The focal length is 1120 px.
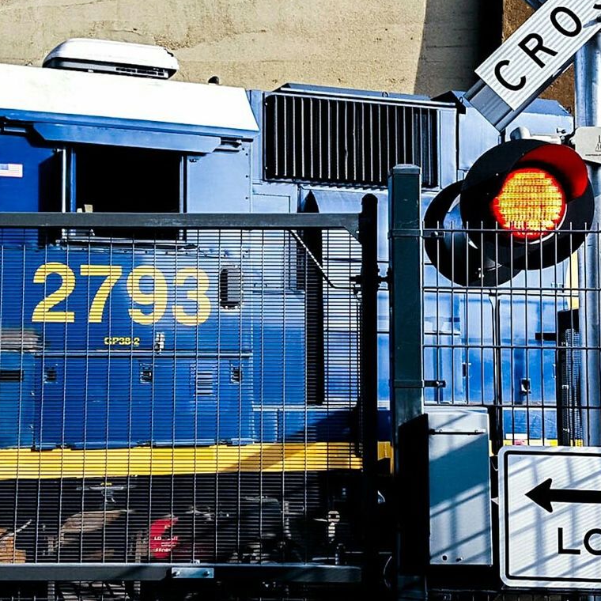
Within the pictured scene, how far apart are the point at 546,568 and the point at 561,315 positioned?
10.2ft

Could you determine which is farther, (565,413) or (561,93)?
(561,93)

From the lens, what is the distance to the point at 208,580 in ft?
13.2

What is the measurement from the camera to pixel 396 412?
4.15 metres

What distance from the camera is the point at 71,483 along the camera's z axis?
4.68 m

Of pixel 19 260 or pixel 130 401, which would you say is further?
pixel 19 260

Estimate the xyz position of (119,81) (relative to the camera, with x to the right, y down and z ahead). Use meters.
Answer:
(-1.30, -1.57, 7.96)

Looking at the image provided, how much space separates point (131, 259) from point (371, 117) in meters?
3.88

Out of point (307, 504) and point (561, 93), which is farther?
point (561, 93)

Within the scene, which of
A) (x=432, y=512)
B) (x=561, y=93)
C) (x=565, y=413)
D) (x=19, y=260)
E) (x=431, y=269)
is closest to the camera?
(x=432, y=512)

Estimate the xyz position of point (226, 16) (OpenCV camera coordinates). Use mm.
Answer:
(-980, -3773, 14749)

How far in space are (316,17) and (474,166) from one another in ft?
35.2

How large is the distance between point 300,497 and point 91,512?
2.71 ft

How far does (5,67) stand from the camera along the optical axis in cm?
768

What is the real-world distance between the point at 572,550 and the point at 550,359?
14.6 ft

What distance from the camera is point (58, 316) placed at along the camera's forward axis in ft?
18.7

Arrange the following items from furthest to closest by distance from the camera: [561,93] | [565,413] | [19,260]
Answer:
[561,93], [565,413], [19,260]

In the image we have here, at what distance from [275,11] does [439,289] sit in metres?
11.3

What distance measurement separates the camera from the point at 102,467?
14.3 feet

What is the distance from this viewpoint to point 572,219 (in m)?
4.66

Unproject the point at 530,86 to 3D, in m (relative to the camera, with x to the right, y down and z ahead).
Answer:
(1.03, -0.96, 5.02)

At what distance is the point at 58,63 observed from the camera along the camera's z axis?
8243mm

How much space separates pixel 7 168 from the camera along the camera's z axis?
7.41 m
